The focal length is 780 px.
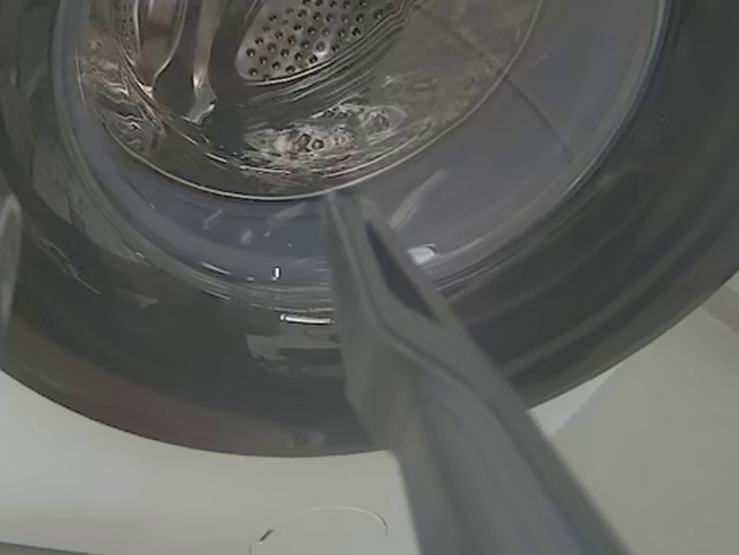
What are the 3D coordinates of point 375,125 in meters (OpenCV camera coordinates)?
(0.004, -0.093, 0.479)

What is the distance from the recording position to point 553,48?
0.440 metres

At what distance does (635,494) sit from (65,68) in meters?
0.984

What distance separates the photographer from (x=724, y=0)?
15.23 inches

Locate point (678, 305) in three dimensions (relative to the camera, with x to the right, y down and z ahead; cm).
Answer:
(17.1, 1.3, 49.2)

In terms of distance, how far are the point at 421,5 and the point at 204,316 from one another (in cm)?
21.4

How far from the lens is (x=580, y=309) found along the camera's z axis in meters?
0.493

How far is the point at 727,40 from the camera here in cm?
40.0

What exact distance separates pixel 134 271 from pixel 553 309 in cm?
24.5

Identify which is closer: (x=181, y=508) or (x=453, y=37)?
(x=453, y=37)

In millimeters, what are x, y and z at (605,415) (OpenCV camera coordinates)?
(327, 191, 1240)

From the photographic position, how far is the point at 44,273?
15.06 inches

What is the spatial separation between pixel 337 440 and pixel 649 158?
0.793 feet

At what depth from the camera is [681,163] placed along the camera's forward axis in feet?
1.461

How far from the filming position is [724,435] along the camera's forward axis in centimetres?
137.9

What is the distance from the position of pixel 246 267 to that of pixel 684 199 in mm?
240

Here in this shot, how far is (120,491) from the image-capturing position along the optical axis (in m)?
0.567

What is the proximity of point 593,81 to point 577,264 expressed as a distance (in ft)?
0.344

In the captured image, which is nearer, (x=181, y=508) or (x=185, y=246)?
(x=185, y=246)

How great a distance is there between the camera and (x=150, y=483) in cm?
56.8

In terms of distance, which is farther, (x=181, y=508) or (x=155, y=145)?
(x=181, y=508)
